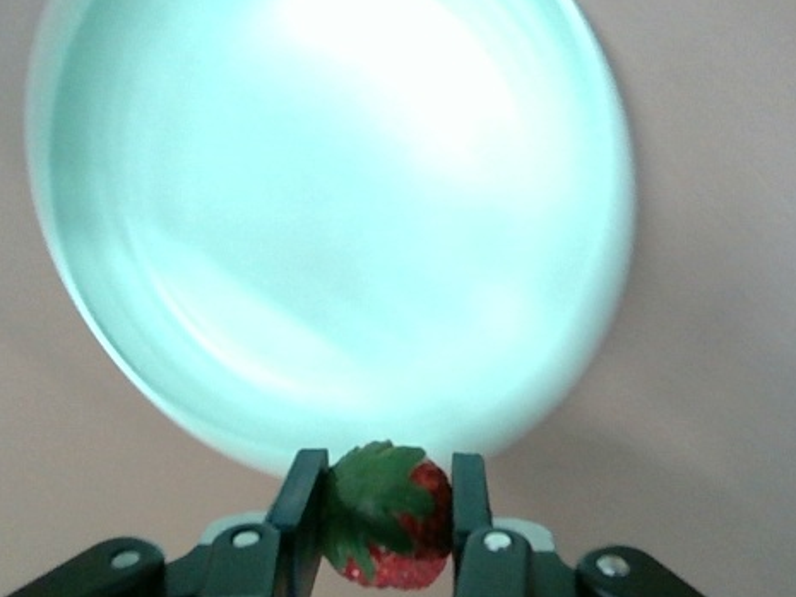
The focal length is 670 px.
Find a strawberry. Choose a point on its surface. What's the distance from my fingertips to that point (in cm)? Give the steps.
Where the fingertips would meet: pixel (388, 514), depth ~ 16.4 cm
Strawberry: pixel (387, 495), depth ~ 13.8 cm
Ahead = object depth - fingertip depth = 13.8 - 16.4 = -2.6 cm
Right of the fingertips ~ 0.2 cm
Down from the fingertips ~ -1.4 cm
Straight-line distance = sqrt(ahead**2 + right**2 + down**2) = sqrt((-2.6)**2 + 0.2**2 + (-1.4)**2) = 3.0 cm
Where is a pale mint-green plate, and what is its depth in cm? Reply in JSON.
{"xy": [331, 170], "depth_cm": 22.5}
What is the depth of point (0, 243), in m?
0.27
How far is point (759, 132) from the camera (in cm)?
19.9
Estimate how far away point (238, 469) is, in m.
0.27
